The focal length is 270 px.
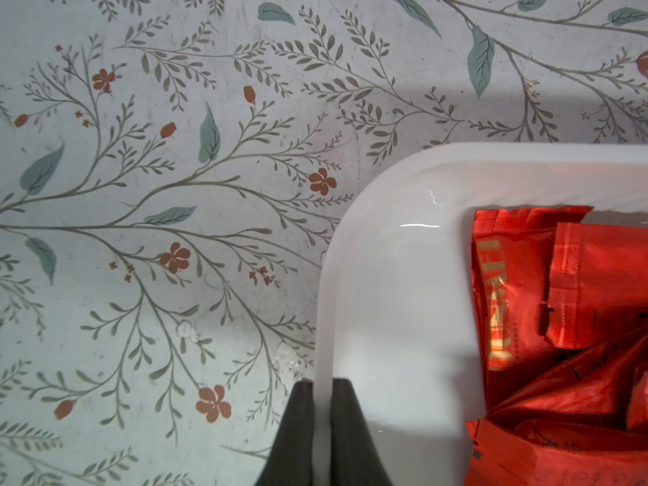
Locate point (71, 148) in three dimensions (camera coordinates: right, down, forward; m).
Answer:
(-0.144, -0.051, 0.161)

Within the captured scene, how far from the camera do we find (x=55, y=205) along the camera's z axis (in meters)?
0.160

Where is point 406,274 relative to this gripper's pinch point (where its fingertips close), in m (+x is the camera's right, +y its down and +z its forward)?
(0.039, -0.034, 0.046)

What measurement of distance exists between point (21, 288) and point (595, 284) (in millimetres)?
291

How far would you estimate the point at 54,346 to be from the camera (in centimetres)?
15.5

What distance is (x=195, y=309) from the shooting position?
152 millimetres

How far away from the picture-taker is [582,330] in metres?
0.117

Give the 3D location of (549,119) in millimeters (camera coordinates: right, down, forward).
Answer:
(128, -65, 148)

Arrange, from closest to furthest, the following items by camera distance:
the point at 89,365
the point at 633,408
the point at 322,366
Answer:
the point at 322,366 < the point at 633,408 < the point at 89,365

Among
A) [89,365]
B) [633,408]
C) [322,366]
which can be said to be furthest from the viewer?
[89,365]

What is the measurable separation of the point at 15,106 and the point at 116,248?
0.101 metres

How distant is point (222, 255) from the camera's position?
153mm

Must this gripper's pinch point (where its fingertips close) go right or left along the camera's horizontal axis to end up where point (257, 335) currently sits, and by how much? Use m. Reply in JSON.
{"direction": "left", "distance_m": 0.040}

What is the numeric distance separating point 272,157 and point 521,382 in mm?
167

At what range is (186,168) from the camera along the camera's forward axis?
0.516ft

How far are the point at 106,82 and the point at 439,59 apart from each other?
19.4cm

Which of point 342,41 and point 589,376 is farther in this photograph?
point 342,41

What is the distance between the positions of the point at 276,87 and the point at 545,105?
15.4 centimetres

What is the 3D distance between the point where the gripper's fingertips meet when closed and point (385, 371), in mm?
51

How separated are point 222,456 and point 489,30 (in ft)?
0.875

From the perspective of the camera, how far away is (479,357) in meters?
0.135

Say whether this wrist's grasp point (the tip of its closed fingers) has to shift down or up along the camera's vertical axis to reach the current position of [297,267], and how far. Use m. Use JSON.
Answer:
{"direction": "up", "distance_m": 0.037}

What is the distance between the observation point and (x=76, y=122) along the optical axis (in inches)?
6.38

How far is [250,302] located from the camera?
15.1 centimetres

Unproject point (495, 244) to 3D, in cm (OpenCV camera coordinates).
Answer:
(8.4, 0.1, 13.0)

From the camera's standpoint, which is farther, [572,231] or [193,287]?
[193,287]
